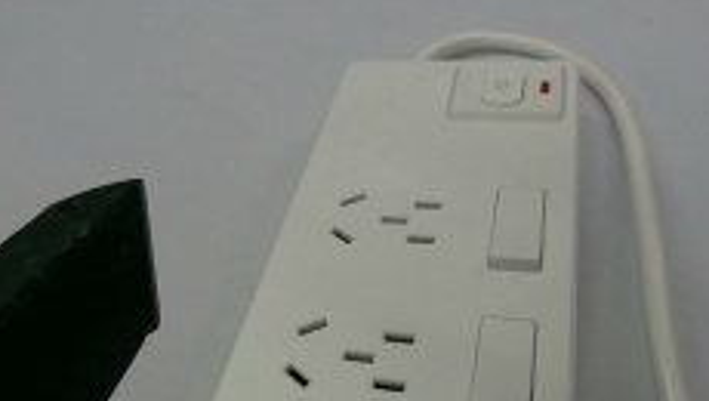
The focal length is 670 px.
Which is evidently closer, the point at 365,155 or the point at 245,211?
the point at 365,155

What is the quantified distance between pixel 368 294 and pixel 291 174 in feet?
0.277

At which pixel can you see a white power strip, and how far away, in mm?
[420, 300], 174 mm

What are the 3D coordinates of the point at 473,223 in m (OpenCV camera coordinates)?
(0.034, 0.006, 0.187)

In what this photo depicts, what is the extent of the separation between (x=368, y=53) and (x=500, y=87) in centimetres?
8.9

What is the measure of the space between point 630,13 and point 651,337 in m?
0.171

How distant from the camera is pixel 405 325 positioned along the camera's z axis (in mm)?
171

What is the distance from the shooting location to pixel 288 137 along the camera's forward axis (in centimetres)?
26.6

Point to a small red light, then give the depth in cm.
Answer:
[547,84], 21.6 cm

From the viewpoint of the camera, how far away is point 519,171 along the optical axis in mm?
197

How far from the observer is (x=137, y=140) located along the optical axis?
28.5cm

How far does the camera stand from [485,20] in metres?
0.293

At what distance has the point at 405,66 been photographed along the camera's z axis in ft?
0.793

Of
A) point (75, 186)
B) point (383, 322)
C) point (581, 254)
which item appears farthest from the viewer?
point (75, 186)

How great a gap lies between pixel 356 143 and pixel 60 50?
0.207m

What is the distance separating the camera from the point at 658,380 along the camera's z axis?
0.491ft

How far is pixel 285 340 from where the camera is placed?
0.176 m

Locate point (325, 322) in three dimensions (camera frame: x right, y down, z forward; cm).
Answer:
(-0.7, 3.1, 17.7)

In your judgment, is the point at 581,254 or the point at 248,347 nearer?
the point at 248,347
